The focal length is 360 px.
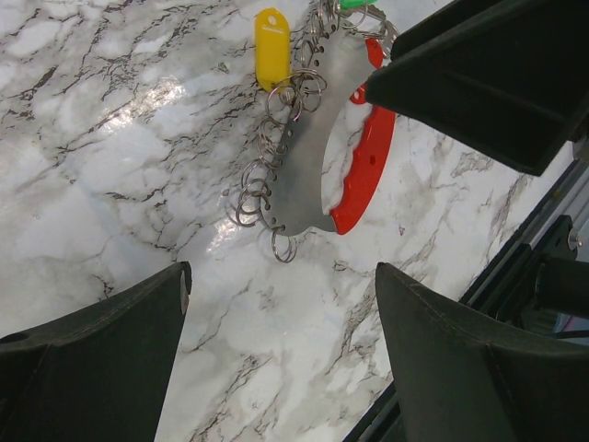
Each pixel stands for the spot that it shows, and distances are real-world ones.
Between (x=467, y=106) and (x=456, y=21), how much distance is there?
0.05 m

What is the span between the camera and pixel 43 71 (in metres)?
0.16

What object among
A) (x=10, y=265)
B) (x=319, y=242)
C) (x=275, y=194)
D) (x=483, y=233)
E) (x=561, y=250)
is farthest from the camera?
(x=561, y=250)

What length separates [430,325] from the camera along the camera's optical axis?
91 mm

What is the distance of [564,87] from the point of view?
0.399 ft

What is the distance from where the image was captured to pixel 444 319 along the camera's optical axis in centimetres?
8.8

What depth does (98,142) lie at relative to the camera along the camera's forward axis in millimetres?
172

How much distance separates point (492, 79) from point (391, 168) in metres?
0.15

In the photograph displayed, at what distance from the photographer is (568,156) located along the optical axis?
46.3cm

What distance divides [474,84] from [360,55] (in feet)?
0.46

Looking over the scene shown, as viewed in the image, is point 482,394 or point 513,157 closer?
point 482,394

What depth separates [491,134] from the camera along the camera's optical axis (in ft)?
0.46

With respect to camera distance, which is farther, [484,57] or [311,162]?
[311,162]

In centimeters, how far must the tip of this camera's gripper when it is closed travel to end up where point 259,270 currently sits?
7.9

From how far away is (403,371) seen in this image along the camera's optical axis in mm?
113

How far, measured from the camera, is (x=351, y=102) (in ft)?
0.84

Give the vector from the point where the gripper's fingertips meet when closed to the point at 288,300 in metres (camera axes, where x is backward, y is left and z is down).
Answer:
(-0.091, -0.001, 0.031)

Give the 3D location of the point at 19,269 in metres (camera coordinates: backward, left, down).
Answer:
(-0.159, 0.124, 0.020)

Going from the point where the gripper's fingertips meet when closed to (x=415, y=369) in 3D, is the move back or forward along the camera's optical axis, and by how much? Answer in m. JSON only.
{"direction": "back", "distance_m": 0.047}

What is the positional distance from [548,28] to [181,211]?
175mm

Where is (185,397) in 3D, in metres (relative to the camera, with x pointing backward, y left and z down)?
(-0.207, 0.064, 0.099)

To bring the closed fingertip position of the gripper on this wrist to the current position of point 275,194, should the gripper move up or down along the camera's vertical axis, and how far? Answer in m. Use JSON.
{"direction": "up", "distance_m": 0.038}

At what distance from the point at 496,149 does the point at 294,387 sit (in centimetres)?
19.6

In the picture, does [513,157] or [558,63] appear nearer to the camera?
[558,63]

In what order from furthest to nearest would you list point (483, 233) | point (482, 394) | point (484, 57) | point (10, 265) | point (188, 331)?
point (483, 233) → point (188, 331) → point (10, 265) → point (484, 57) → point (482, 394)

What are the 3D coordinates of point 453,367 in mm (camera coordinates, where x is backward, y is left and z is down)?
(-77, -34, 31)

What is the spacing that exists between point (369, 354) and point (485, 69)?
224mm
